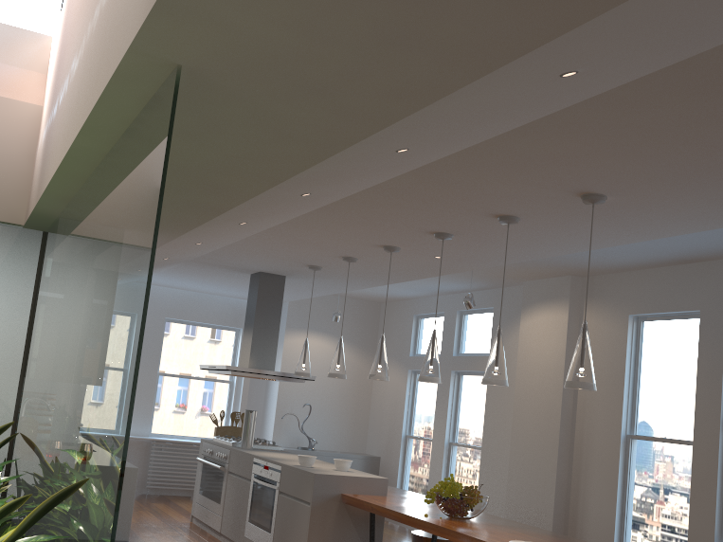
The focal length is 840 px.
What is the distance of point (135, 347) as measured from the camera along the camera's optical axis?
236cm

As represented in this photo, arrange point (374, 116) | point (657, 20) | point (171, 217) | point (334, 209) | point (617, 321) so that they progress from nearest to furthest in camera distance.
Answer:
point (657, 20)
point (374, 116)
point (171, 217)
point (334, 209)
point (617, 321)

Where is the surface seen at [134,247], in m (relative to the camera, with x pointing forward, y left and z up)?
(2.63, 0.71, 0.07)

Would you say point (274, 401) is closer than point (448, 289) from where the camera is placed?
No

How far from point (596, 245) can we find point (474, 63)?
3.47m

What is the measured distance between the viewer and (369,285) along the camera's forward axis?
329 inches

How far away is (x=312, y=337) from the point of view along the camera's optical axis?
10667 mm

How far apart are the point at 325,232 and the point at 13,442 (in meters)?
2.49

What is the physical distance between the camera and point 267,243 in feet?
21.9

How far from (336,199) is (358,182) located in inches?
26.2

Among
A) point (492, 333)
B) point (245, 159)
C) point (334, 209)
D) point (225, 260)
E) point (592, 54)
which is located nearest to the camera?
point (592, 54)

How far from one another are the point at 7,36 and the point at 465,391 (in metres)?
5.79

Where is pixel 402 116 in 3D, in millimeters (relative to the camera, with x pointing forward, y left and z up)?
(2708, -130, 496)

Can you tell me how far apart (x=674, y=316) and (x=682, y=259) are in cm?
55

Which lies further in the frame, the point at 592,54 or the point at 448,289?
the point at 448,289

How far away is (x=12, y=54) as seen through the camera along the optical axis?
578 cm

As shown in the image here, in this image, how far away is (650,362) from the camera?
692cm

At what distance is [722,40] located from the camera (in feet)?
8.20

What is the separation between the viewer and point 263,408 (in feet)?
35.2

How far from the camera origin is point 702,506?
19.9 ft

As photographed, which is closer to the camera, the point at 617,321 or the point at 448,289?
the point at 617,321

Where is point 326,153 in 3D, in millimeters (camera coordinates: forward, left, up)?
(3205, 133, 444)

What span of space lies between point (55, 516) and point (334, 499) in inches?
117
